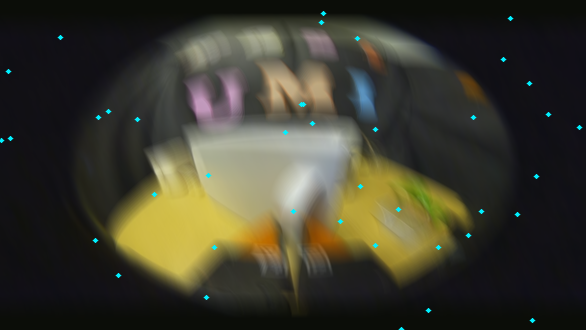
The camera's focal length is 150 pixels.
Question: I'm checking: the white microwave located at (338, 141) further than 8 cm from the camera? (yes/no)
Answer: yes

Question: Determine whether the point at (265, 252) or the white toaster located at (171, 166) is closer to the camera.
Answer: the point at (265, 252)

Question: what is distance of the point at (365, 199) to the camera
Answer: 36.8 cm

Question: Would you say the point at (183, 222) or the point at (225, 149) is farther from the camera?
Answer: the point at (183, 222)

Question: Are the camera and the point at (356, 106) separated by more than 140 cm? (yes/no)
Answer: no

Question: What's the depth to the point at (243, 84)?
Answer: 54.1 cm

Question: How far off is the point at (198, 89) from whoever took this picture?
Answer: 49.7 cm

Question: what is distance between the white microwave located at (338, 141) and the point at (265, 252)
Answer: 10.1 cm

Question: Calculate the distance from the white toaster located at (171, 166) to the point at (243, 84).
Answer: 50.5 cm

